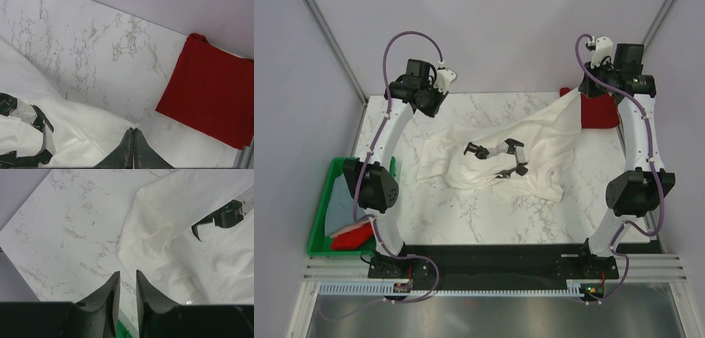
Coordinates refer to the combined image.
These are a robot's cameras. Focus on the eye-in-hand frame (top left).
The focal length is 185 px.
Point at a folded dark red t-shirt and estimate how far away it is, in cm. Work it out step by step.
Pixel: (213, 94)
Edges: (199, 131), (235, 56)
Apparent size = sqrt((235 - 199)^2 + (131 - 56)^2) = 83 px
Real size ≈ 20.2 cm
Distance from the camera = focal length * real size / apparent size = 185 * 20.2 / 83 = 45.0 cm
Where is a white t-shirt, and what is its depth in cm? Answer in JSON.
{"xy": [80, 132], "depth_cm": 32.2}
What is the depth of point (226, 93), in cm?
43.3
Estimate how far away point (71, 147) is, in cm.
34.6
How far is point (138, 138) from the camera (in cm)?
12.2
